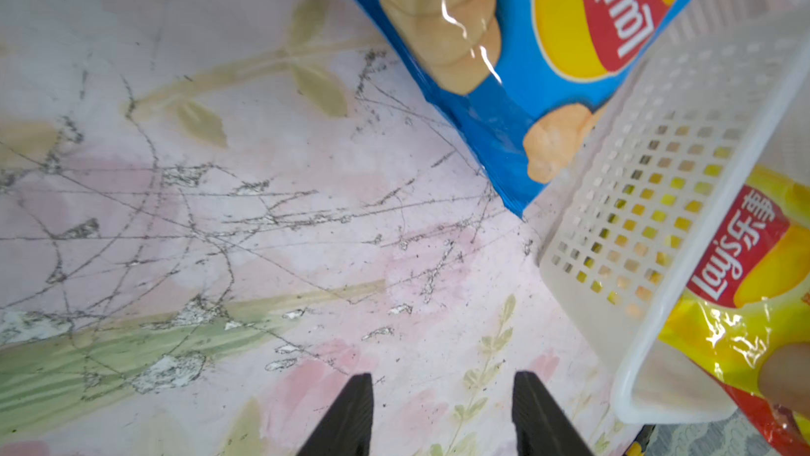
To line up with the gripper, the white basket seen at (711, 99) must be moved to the left in this image.
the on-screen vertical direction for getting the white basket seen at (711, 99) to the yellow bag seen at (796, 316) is down
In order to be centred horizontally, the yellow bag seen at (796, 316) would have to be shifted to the left.
